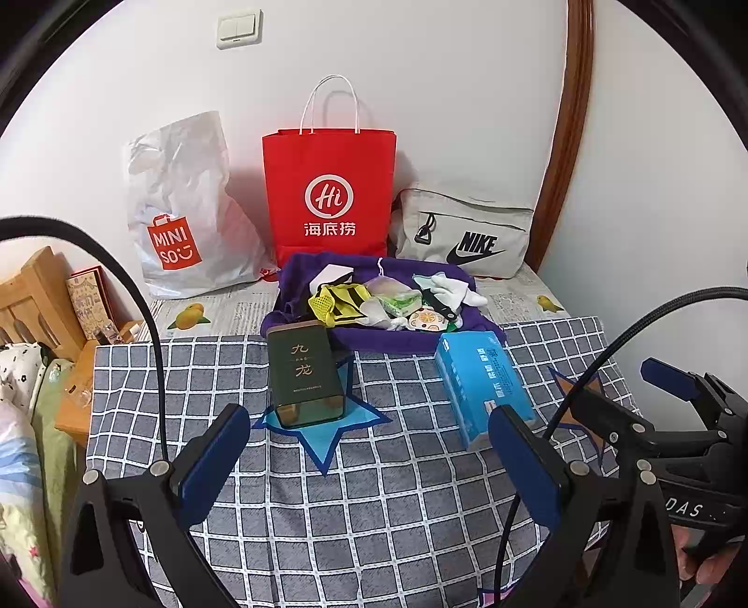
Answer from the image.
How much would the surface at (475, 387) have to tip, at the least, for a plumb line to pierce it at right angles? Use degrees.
13°
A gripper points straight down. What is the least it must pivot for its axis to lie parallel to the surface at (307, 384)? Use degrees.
86°
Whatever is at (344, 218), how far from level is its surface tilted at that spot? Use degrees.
89°
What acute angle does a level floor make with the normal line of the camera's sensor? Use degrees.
40°
